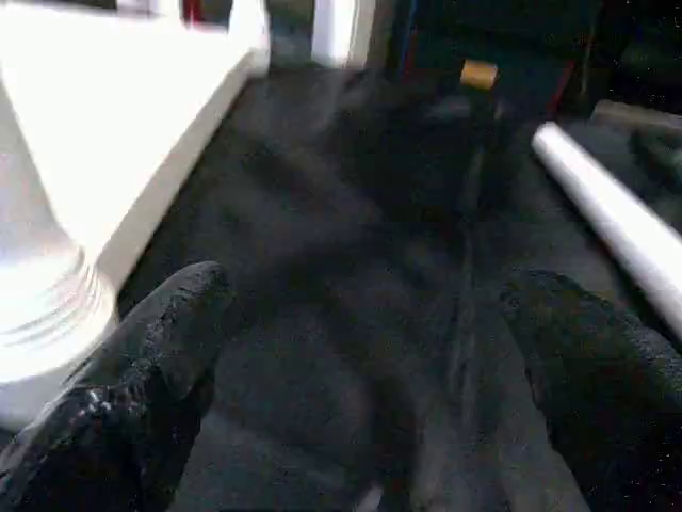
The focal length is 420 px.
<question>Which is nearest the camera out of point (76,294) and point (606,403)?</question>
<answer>Point (606,403) sits closer.</answer>
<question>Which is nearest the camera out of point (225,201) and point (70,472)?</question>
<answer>Point (70,472) sits closer.</answer>
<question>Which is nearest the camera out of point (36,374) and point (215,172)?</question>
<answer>Point (36,374) sits closer.</answer>
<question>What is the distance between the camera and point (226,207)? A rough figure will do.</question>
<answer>281 millimetres, roughly.</answer>
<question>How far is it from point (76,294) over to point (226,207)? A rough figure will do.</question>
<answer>144 millimetres or so.</answer>
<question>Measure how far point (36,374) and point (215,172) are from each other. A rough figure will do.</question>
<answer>Just about 202 millimetres.</answer>
